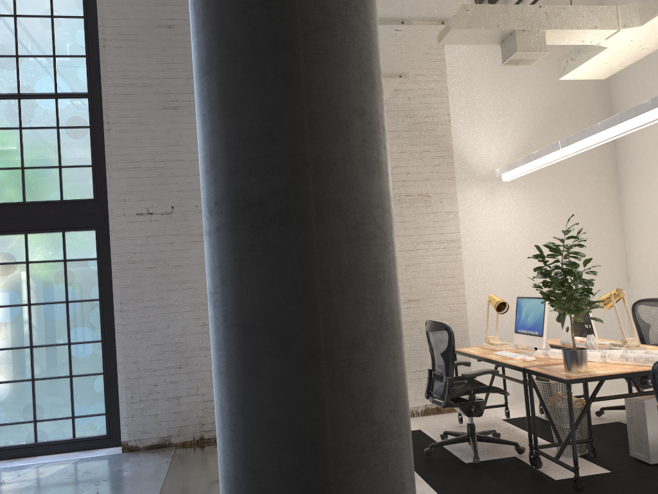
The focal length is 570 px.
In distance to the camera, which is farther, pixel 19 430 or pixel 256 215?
pixel 19 430

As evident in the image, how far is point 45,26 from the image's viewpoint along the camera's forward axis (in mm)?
5901

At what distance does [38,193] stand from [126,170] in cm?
99

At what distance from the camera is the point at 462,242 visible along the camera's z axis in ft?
20.3

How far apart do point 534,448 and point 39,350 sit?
15.4 ft

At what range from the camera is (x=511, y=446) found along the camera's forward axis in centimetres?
474

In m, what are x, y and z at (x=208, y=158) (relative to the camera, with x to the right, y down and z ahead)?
(-0.31, -0.25, 1.45)

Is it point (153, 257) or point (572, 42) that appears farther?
point (153, 257)

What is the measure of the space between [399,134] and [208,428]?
3623 millimetres

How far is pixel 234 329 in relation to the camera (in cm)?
138

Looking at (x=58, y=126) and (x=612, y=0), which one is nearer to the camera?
(x=58, y=126)

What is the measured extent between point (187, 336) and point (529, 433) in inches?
128

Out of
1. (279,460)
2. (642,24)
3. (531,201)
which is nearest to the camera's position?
(279,460)

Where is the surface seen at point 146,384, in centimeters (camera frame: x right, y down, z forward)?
(-178, 125, 555)

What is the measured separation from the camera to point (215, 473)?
4.63 meters

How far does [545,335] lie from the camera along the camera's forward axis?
4.57 metres

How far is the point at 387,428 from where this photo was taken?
1385 millimetres

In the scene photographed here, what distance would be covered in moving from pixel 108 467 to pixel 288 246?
14.9 feet

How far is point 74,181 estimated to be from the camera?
19.2 ft

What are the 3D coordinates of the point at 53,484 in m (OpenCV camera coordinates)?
(-2.25, 1.87, 4.66)

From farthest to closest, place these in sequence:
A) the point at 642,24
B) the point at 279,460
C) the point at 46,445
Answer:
the point at 46,445 → the point at 642,24 → the point at 279,460

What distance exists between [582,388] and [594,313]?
84 centimetres

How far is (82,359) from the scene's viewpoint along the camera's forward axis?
5767 mm
